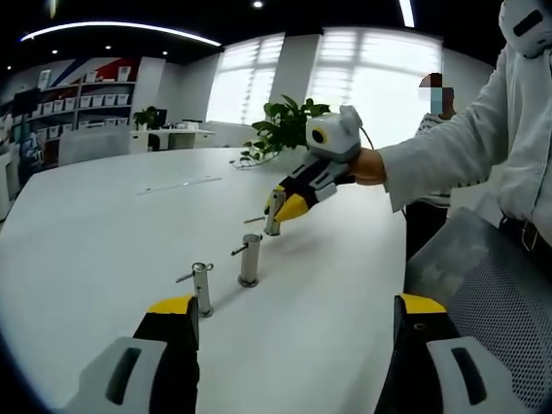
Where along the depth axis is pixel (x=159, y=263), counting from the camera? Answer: 24.2 cm.
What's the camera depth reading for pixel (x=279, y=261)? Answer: 30.0 cm.
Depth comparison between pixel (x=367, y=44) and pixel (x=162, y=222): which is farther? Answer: Pixel (x=367, y=44).
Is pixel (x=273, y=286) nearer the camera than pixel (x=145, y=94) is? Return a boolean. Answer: True
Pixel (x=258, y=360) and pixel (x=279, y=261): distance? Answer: 16.4 cm.
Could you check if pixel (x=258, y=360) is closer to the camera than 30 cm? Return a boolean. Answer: True
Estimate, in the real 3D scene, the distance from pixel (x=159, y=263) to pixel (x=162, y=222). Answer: 12.4 cm.
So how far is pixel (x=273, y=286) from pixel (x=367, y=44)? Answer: 309.5 cm.
